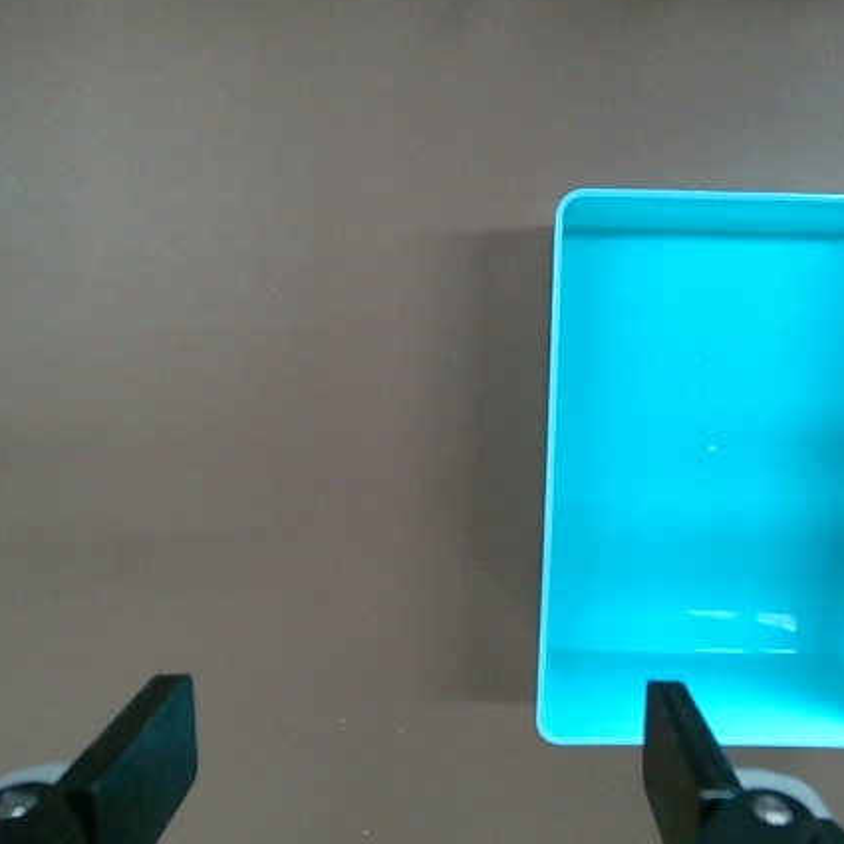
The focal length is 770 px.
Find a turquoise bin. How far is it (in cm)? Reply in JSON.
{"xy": [771, 356], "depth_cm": 51.3}
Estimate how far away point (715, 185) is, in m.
0.497
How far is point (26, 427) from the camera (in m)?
0.526
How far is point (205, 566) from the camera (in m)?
0.542
